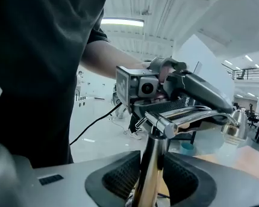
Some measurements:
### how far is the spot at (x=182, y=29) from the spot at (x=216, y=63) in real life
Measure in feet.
8.1 ft

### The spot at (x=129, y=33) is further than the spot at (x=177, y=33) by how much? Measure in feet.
2.3 ft

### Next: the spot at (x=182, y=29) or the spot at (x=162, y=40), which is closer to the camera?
the spot at (x=182, y=29)

